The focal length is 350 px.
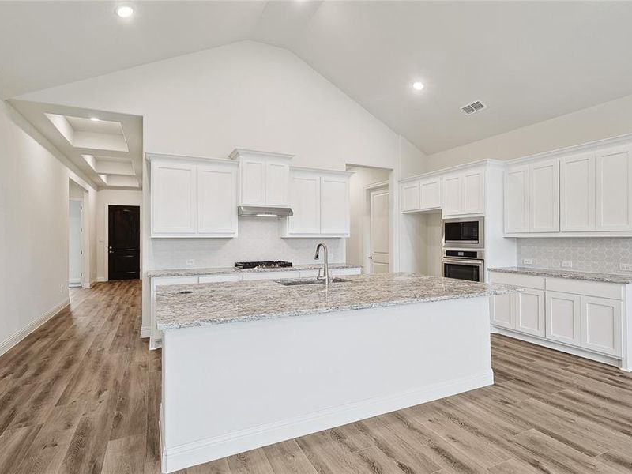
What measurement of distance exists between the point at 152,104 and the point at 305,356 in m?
3.86

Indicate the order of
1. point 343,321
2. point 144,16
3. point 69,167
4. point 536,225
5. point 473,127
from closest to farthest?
point 343,321
point 144,16
point 536,225
point 473,127
point 69,167

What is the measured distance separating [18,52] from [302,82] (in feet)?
11.4

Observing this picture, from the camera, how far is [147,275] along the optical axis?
419 cm

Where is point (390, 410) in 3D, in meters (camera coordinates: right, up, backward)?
(0.53, -1.24, -2.55)

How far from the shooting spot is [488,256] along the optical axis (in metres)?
4.62

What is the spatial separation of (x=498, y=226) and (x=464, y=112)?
168 cm

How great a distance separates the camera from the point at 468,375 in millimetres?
2926

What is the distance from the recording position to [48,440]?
215cm

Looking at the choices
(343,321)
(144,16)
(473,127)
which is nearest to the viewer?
(343,321)

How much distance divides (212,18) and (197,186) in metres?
1.90

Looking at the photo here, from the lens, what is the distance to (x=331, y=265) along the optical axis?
16.9 ft

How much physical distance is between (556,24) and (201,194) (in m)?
4.10

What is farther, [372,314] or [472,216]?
[472,216]

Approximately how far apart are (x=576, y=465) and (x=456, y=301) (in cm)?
120

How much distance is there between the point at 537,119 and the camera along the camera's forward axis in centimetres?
461

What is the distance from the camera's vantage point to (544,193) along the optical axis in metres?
4.28

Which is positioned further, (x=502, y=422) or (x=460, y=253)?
(x=460, y=253)

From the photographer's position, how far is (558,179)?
4.11 metres

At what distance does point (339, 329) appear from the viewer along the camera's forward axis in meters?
2.38

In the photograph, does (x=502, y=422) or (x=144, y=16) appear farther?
(x=144, y=16)

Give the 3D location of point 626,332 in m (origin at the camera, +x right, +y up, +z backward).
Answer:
(2.89, -0.89, -3.36)

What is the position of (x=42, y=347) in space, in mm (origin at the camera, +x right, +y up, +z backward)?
(-3120, -1255, -3968)
